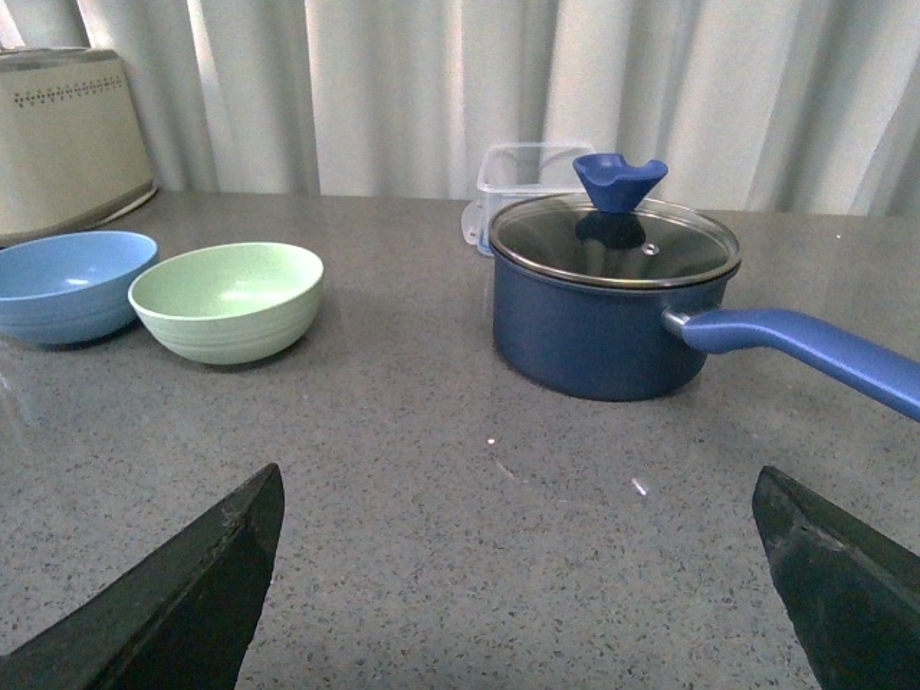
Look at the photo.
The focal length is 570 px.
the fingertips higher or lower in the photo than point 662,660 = Higher.
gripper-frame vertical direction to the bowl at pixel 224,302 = Down.
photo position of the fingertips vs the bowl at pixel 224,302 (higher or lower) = Lower.
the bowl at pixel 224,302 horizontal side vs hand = Left.
